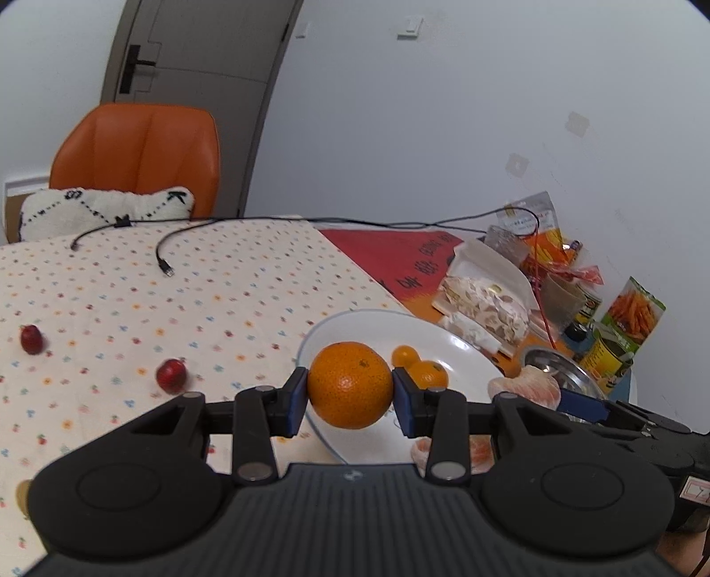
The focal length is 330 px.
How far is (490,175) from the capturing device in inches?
31.09

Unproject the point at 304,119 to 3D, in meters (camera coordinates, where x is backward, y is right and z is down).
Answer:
(-1.317, -0.216, -0.791)

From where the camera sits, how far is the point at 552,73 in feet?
1.924

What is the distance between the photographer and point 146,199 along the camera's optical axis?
2.097 feet

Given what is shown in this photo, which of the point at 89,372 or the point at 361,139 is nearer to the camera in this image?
the point at 89,372

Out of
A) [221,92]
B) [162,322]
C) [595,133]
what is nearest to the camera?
[162,322]

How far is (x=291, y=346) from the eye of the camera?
1.012 feet

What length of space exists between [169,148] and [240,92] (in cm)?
98.0

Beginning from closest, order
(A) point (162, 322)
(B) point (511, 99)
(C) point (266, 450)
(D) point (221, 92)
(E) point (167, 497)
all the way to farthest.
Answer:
(E) point (167, 497) → (C) point (266, 450) → (A) point (162, 322) → (B) point (511, 99) → (D) point (221, 92)

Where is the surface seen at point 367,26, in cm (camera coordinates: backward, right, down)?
(-97.4, 5.8, -106.0)

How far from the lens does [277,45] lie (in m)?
1.327

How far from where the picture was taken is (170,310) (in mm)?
292

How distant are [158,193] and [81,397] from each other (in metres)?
0.632

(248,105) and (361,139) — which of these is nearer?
(361,139)

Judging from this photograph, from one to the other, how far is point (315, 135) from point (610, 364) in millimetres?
1312

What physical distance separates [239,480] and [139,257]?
15.18 inches

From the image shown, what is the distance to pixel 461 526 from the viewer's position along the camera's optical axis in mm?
44

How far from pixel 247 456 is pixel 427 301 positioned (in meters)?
0.440

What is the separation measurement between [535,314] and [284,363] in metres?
0.430

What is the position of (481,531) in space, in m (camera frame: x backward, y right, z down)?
(-0.042, 0.022, 0.040)

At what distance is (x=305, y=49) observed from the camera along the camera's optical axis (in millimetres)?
1250

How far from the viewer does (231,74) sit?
4.231ft
